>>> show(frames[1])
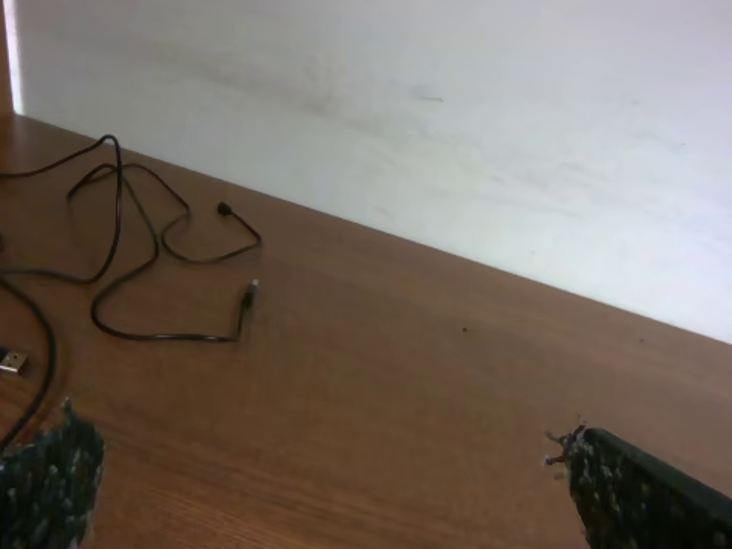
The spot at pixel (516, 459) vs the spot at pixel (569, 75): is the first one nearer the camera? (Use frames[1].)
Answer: yes
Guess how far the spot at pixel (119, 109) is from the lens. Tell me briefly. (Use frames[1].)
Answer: Somewhere near 63.5 centimeters.
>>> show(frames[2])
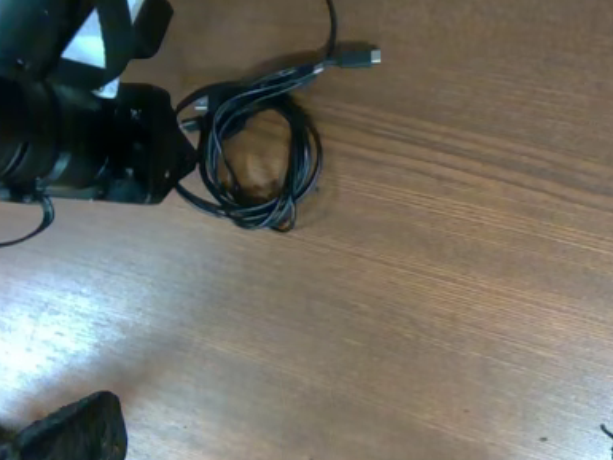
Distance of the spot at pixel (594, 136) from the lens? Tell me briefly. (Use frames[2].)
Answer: Around 31.6 centimeters.
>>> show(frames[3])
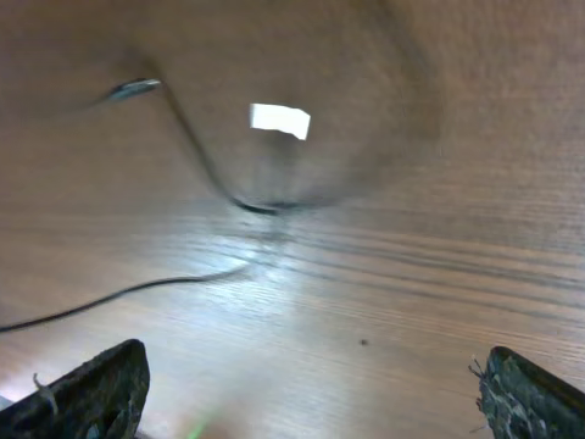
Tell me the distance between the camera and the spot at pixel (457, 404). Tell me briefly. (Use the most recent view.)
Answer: About 23.3 centimeters.
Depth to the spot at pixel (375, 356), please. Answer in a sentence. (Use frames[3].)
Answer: It's roughly 24.8 centimeters from the lens.
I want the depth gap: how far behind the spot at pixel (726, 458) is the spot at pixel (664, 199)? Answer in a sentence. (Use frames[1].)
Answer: It's 15.3 centimeters farther away.
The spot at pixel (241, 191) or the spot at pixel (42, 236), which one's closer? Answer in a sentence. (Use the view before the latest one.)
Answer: The spot at pixel (241, 191) sits closer.
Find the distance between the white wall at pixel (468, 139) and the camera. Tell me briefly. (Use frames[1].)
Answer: Approximately 57.7 centimeters.
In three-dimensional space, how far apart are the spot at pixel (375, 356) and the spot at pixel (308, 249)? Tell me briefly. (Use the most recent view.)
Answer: ~8.3 centimeters
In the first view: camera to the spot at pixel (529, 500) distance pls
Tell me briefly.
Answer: Close to 31.8 centimeters.
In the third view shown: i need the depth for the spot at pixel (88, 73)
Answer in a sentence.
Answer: It's about 25.7 centimeters away.
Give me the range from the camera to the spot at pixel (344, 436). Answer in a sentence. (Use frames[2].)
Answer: It's 38.9 centimeters away.
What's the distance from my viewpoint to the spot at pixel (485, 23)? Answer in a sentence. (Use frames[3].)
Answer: Its depth is about 14.1 centimeters.
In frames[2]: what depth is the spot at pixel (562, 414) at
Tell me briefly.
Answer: Estimated at 32.9 centimeters.
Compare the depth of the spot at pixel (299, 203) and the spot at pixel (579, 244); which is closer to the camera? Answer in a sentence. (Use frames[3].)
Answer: It's the spot at pixel (579, 244).
